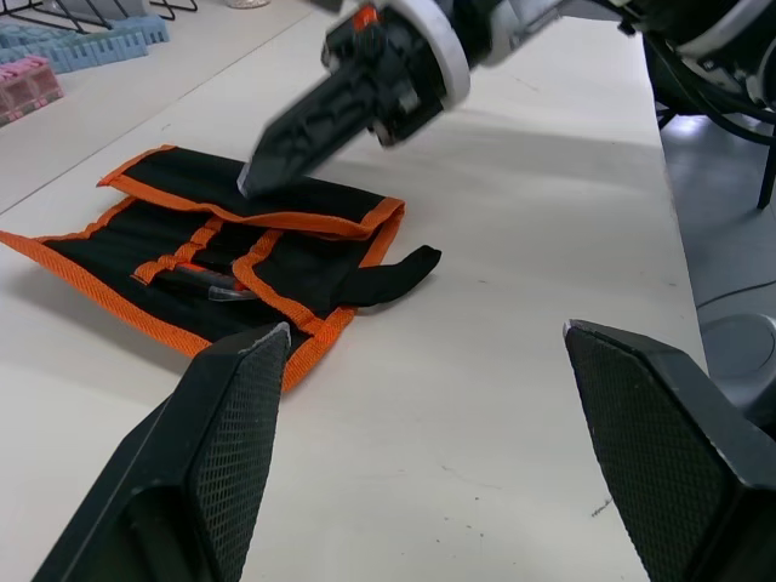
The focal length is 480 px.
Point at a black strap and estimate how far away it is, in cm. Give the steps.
Position in the image: (372, 285)
Endpoints: (334, 299), (438, 262)
Span in the image = √((438 − 334)² + (299 − 262)²) = 110 px
Real span ≈ 5.3 cm
Depth = focal length × real span ÷ span in the image = 480 × 5.3 ÷ 110 = 23.1 cm
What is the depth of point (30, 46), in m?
0.453
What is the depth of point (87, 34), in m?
0.496
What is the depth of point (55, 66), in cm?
42.9
